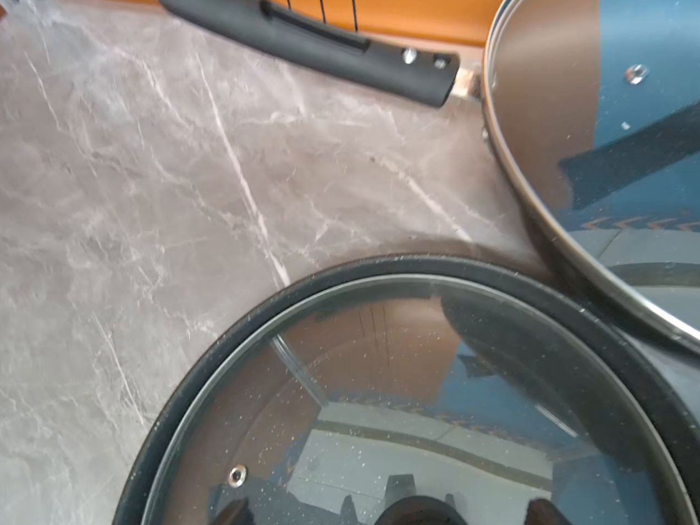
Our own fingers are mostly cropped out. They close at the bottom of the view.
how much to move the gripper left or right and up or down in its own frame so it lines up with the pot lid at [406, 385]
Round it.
right by 1 cm, down by 5 cm
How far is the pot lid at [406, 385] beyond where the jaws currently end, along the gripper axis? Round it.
12 cm
